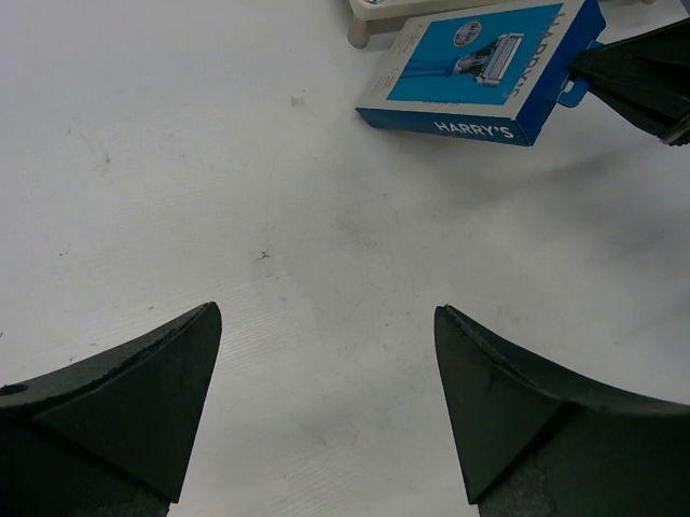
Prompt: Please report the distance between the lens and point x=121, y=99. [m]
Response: 0.404m

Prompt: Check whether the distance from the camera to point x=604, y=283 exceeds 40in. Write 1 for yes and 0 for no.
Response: 0

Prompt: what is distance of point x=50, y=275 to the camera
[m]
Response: 0.351m

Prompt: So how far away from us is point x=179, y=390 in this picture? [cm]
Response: 11.2cm

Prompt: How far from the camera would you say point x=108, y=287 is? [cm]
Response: 35.8cm

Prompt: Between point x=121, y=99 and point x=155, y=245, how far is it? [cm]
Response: 15.2cm

